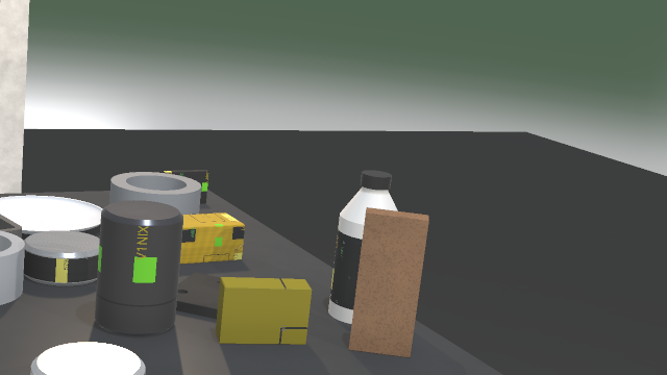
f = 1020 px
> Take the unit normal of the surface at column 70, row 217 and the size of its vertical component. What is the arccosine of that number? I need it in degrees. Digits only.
1
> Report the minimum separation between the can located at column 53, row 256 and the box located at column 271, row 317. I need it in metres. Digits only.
0.167
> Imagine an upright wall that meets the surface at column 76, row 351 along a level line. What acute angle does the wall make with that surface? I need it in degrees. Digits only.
90
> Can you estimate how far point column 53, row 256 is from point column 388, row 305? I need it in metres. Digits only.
0.341
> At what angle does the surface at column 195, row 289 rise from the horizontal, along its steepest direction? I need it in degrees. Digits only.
0
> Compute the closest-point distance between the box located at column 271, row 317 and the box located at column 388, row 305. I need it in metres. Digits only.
0.040
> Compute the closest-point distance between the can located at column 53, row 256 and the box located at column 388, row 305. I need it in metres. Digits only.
0.276
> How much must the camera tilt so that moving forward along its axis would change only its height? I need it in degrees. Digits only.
77
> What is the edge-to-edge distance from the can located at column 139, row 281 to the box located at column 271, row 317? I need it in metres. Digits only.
0.039
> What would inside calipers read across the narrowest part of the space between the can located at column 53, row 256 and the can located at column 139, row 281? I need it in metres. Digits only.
0.071
